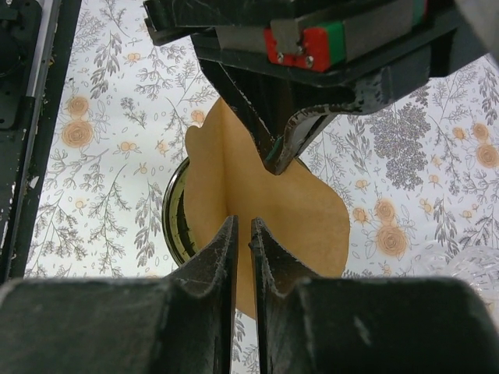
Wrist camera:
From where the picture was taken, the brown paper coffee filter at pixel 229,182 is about 20cm away.
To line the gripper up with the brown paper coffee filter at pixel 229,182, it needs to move 1cm to the left.
